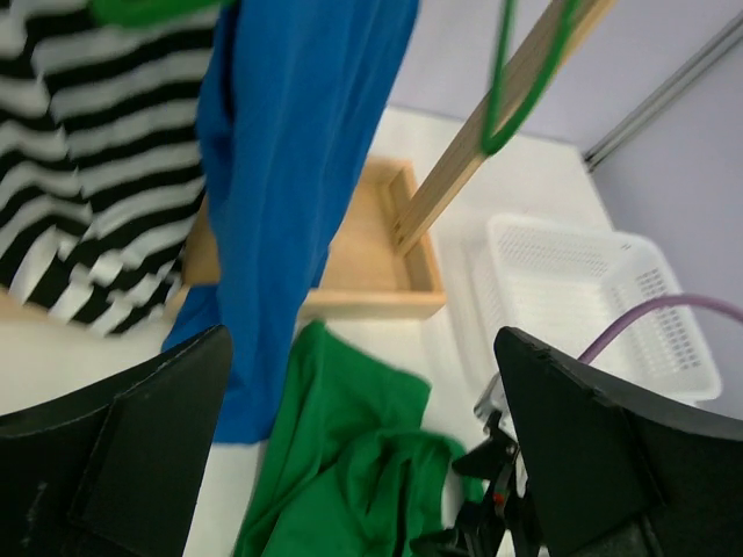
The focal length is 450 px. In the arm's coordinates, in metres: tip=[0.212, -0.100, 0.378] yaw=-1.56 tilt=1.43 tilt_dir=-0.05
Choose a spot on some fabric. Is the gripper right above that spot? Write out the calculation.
Fabric: pixel (274, 60)
Going straight down, the gripper lands at: (230, 485)
Error right in the image ≈ -0.047 m, ignoring height (the point only appears right of the landing spot because of the viewpoint)
Error up in the image ≈ 0.162 m
Image right, in the arm's axes = (cos(yaw), sin(yaw)) = (cos(-1.56), sin(-1.56)) = (0.011, -1.000)
Image up, in the arm's axes = (-sin(yaw), cos(yaw)) = (1.000, 0.011)
Move = error right × image right + error up × image up = -0.047 × (0.011, -1.000) + 0.162 × (1.000, 0.011) = (0.161, 0.049) m
New position = tip + move = (0.212, -0.100) + (0.161, 0.049) = (0.373, -0.051) m
Distance to move = √(0.161² + 0.049²) = 0.168 m
Lined up (within 0.02 m)? 0.168 ≥ 0.02, so no
